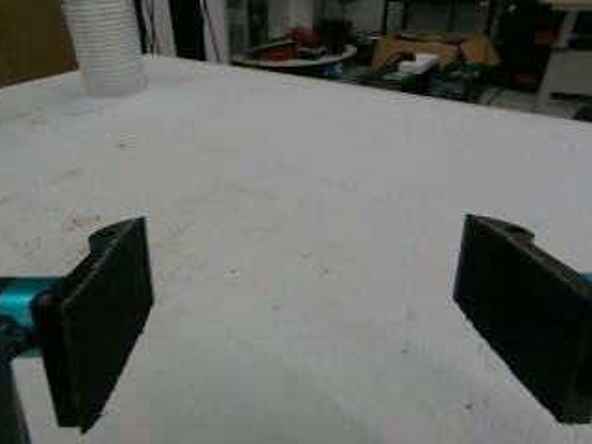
Prompt: Work out how far the surface at (84, 132) is from the camera's viewpoint. (in cm)
Response: 34.8

Prompt: Work out how far the surface at (439, 115) is from the camera's viewpoint. (in cm)
Response: 37.1

Prompt: Work out how far the surface at (480, 167) is from the camera's viewpoint. (in cm)
Response: 28.6

Prompt: Work out how far the surface at (354, 147) is from the camera's viewpoint. (in cm)
Response: 31.5

